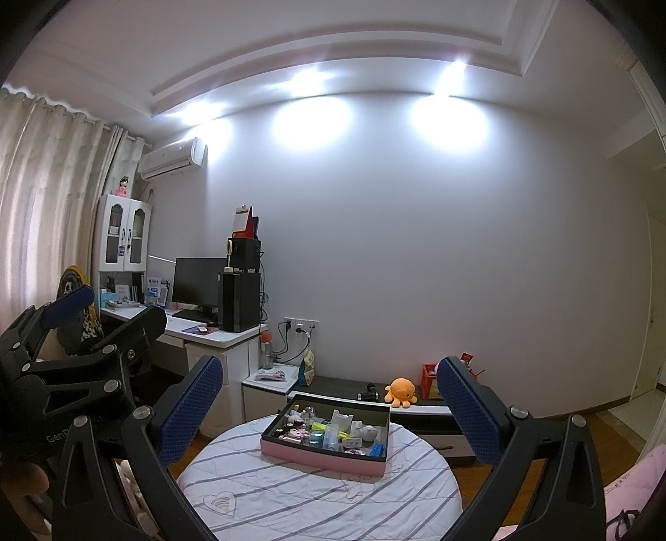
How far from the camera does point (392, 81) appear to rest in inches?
55.38

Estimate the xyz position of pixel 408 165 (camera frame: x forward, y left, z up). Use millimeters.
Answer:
(1523, -537, 800)

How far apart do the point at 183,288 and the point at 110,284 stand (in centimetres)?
92.7

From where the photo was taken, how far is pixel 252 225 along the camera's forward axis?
5.201 feet

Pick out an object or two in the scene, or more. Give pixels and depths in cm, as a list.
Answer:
- black computer tower (239, 302): 147.8 cm
- orange plush octopus (401, 390): 130.1 cm
- low dark bench (346, 385): 154.9 cm
- white desk (217, 337): 132.4 cm
- monitor (198, 281): 173.0 cm
- table (291, 491): 36.8 cm

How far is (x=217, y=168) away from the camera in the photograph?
6.146 feet

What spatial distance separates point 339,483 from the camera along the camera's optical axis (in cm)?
40.2

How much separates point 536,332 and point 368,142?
179.5 cm

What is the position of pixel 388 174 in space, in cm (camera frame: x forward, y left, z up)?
(155.4, -40.6, 73.8)

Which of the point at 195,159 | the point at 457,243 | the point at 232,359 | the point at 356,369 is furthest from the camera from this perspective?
the point at 195,159

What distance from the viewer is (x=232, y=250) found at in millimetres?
1499

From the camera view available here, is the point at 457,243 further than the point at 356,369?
No

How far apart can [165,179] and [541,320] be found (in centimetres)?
347.2

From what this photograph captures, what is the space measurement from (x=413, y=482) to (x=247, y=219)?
1.559 meters

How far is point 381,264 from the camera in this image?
158.7 cm

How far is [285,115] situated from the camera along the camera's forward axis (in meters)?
1.722

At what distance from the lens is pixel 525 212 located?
4.396ft

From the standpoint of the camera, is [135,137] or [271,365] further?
[135,137]
